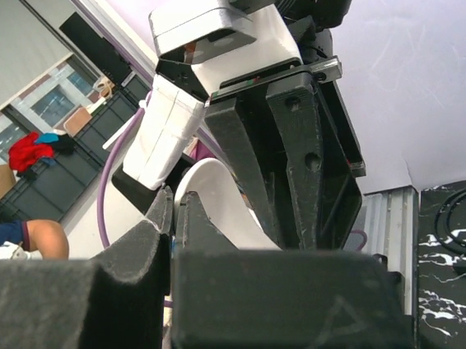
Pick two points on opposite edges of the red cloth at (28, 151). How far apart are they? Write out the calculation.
Real size ≈ 23.5 cm
Edges: (9, 161), (45, 143)
Size in the image = √((45 − 9)² + (161 − 143)²) = 40 px
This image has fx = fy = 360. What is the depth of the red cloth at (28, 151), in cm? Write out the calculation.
Distance = focal length × real size / size in the image = 360 × 23.5 / 40 = 211.5 cm
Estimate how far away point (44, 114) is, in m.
2.597
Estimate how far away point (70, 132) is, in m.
2.427
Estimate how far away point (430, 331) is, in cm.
48.1
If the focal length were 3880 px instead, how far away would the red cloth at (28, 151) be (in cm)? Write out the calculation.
Distance = focal length × real size / size in the image = 3880 × 23.5 / 40 = 2279.5 cm
